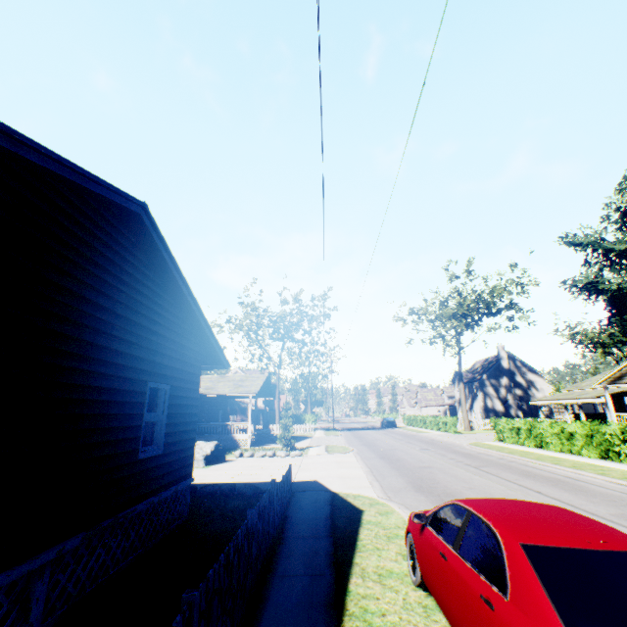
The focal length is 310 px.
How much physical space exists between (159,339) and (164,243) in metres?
2.34

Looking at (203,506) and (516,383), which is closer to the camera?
(203,506)

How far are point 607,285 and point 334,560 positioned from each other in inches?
2621

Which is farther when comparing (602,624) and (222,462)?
(222,462)

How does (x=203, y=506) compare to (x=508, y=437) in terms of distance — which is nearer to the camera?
(x=203, y=506)

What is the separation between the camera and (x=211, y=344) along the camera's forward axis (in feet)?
32.4

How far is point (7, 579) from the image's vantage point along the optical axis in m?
3.71

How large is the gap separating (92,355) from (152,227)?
8.95ft

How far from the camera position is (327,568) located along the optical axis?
18.8 ft

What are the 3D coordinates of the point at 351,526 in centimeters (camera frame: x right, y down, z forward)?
(93, 526, 775)

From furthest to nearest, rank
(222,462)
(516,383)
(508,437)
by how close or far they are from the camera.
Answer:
(516,383)
(508,437)
(222,462)

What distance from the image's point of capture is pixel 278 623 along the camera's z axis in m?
4.27

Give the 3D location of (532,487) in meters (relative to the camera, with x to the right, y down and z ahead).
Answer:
(8.00, 6.35, 11.45)

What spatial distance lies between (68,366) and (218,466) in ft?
48.9

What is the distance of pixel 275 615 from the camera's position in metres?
4.43

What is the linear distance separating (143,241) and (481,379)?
52744mm

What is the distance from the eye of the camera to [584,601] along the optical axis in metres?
2.43

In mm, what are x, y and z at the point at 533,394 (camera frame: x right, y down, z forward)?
(33807, 12423, 48188)

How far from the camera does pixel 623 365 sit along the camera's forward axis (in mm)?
24969

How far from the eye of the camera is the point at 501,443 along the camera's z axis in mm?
24688

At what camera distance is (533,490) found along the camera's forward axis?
1104 centimetres

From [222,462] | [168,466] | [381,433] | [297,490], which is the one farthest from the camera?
[381,433]

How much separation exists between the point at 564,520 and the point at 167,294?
8399 mm
